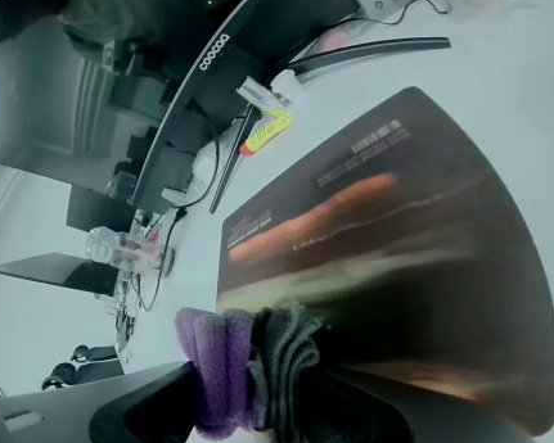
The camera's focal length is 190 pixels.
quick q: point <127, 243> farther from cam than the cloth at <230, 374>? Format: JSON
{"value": true}
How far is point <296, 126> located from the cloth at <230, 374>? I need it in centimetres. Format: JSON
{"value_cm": 22.8}
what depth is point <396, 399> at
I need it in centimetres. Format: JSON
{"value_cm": 3.9}
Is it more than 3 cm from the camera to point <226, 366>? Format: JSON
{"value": true}
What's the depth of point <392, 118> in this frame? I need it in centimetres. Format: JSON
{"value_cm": 12.5}
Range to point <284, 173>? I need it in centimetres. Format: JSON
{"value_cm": 19.1}
